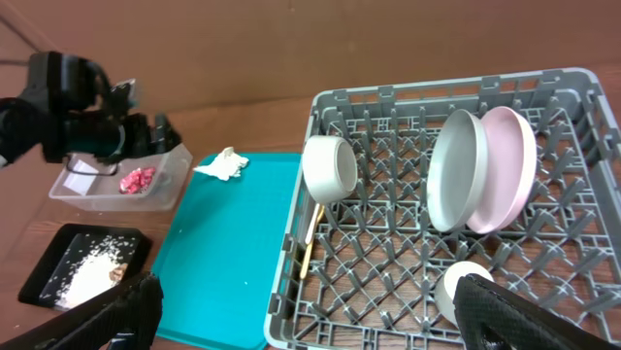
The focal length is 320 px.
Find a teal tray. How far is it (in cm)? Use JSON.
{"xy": [214, 266], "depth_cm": 63.3}
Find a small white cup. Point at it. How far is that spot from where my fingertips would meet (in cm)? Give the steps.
Where the fingertips would meet: at (307, 289), depth ≈ 9.5 cm
Small white cup: at (328, 158), depth ≈ 47.5 cm
Ahead = object depth − fingertip depth = 47.5 − 9.5 = 38.0 cm
Right of the fingertips ≈ 3.1 cm
Down from the fingertips ≈ -5.7 cm
Distance = √(ahead² + right² + down²) = √(38.0² + 3.1² + (-5.7)²) = 38.5 cm
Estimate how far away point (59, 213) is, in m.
0.87
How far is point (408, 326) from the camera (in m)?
0.47
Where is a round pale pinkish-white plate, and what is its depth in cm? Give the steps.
Pixel: (511, 144)
Edge pixels: (496, 229), (513, 111)
Apparent size = √((513 − 496)² + (229 − 111)²) = 119 px
True size ≈ 15.7 cm
Distance = focal length × true size ÷ apparent size = 320 × 15.7 ÷ 119 = 42.2 cm
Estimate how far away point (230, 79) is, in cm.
84.1
